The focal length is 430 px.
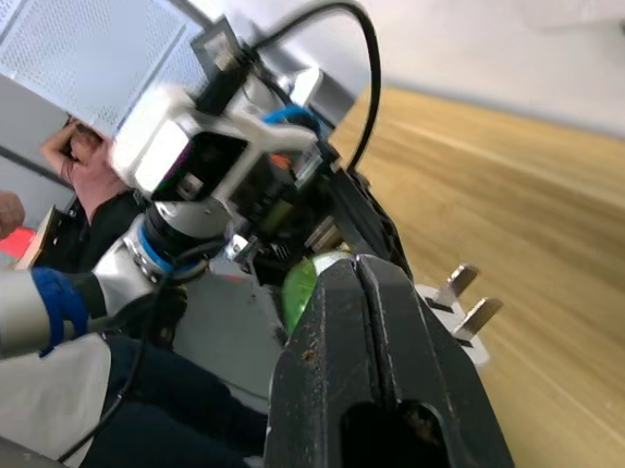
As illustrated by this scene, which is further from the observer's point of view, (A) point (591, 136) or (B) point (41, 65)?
(B) point (41, 65)

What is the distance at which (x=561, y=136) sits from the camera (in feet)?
1.296

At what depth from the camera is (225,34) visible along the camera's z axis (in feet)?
0.574

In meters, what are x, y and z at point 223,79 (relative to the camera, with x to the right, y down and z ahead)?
(-0.036, -0.063, 0.172)

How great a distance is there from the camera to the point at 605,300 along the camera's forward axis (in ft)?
1.005

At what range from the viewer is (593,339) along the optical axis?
0.301 metres

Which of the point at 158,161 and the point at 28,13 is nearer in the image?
the point at 158,161

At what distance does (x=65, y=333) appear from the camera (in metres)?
0.334

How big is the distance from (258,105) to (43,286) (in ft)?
0.736

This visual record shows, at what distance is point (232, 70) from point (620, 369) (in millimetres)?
308

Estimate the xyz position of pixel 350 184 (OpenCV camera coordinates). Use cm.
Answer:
(1.7, -2.2, 18.9)

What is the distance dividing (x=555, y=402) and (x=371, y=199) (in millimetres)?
229

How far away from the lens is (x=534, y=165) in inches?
15.80

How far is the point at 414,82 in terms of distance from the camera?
1.984ft

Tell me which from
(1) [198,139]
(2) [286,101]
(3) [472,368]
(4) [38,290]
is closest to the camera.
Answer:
(3) [472,368]

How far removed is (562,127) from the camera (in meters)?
0.399

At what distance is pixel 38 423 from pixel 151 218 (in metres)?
0.507

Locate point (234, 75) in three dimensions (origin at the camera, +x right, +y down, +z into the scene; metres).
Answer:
(-0.032, -0.065, 0.172)

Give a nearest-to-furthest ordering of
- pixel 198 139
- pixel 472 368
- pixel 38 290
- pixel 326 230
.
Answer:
1. pixel 472 368
2. pixel 198 139
3. pixel 326 230
4. pixel 38 290

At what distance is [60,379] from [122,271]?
46.7 cm

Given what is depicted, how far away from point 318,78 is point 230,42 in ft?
2.749

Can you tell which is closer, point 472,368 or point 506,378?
point 472,368

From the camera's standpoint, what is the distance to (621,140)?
35.5 cm
